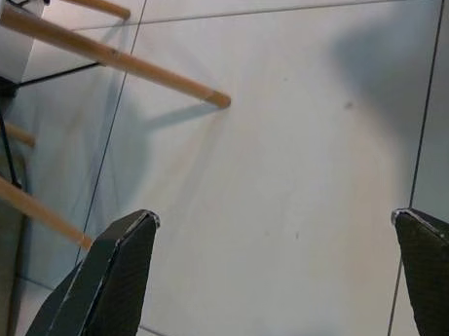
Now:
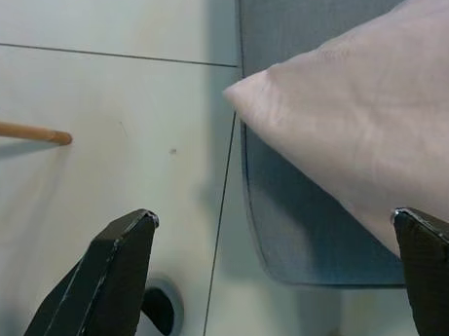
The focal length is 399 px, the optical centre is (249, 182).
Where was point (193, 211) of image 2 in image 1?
[369, 180]
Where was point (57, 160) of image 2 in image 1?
[213, 125]
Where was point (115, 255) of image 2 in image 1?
on the gripper
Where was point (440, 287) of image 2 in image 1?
on the gripper
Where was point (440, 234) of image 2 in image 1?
on the gripper
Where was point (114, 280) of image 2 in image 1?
on the gripper
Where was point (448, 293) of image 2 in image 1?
on the gripper
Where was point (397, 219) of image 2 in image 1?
on the gripper
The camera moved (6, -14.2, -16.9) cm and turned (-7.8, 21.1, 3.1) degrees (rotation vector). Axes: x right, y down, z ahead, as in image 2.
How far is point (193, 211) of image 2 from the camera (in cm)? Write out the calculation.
Same point in image 1: (369, 180)
Lens distortion: small
With the camera's turn undone = (369, 180) rotated by (7.8, -21.1, -3.1) degrees = (217, 123)
Disparity in y = 123 - 211 = -88 px
Pixels from centre = 123 - 182 = -59 px
Depth = (focal length · move down - pixels from centre · move ahead) / disparity = (399 · (-14.2) - (-59) · (-16.9)) / (-88) = (-5665.8 - 997.1) / (-88) = -6662.9 / (-88) = 75.7 cm
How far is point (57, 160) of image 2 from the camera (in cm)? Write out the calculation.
Same point in image 1: (213, 125)
Lens distortion: small
With the camera's turn undone = (213, 125) rotated by (7.8, -21.1, -3.1) degrees = (43, 64)
Disparity in y = 64 - 160 = -96 px
Pixels from centre = 64 - 182 = -118 px
Depth = (focal length · move down - pixels from centre · move ahead) / disparity = (399 · (-14.2) - (-118) · (-16.9)) / (-96) = (-5665.8 - 1994.2) / (-96) = -7660 / (-96) = 79.8 cm
